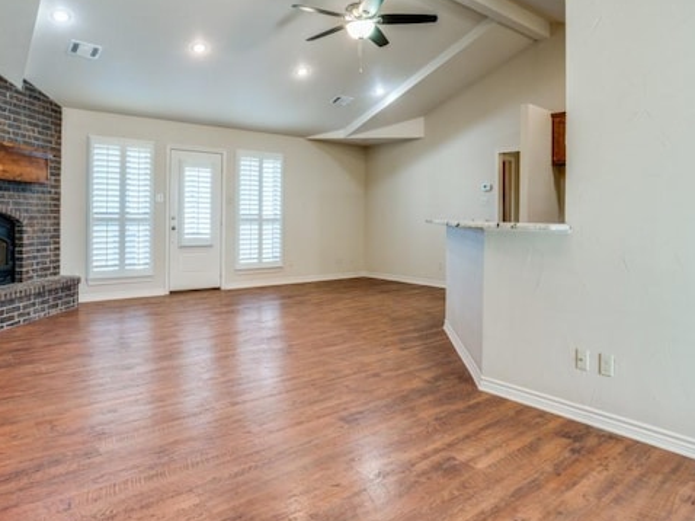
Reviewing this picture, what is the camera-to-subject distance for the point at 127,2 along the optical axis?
400 cm

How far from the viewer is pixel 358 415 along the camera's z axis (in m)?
2.83

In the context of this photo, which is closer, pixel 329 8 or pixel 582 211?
pixel 582 211

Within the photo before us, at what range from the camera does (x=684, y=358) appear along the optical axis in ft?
8.19

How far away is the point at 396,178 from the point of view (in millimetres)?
8487

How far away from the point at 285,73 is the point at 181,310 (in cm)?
317

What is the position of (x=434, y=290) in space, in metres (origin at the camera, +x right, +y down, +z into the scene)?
(1.34, 0.45, 7.56)

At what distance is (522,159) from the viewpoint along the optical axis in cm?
334

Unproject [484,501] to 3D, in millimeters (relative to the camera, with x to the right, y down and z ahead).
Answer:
(554, 974, 2023)

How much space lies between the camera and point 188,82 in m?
5.59

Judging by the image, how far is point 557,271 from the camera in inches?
115

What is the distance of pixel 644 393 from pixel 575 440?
441 mm

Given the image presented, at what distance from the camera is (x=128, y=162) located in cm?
632

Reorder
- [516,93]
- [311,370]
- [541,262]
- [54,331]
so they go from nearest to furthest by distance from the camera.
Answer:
[541,262]
[311,370]
[54,331]
[516,93]

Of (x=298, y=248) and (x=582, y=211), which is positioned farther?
(x=298, y=248)

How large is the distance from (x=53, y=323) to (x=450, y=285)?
4.11m

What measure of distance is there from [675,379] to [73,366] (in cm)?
388

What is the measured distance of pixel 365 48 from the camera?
5.49 meters

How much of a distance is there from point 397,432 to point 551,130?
2568 mm

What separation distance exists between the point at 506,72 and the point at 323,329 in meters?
4.44

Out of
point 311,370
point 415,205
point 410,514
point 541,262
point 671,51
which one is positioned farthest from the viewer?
point 415,205

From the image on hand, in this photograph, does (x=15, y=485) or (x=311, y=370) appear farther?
(x=311, y=370)

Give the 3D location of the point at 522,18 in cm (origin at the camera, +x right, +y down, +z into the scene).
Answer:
(198, -275, 538)
